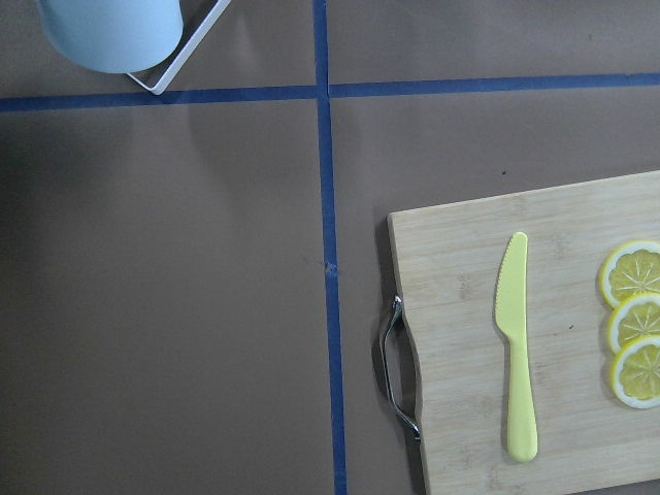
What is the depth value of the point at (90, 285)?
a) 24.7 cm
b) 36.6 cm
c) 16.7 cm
b
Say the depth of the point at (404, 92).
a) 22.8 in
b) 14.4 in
b
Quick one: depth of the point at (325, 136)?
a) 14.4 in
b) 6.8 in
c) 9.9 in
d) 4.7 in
a
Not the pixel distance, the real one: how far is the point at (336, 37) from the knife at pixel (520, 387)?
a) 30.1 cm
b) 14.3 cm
a
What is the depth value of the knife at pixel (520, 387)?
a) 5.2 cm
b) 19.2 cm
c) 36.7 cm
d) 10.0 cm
c
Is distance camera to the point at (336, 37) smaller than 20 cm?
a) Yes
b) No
b
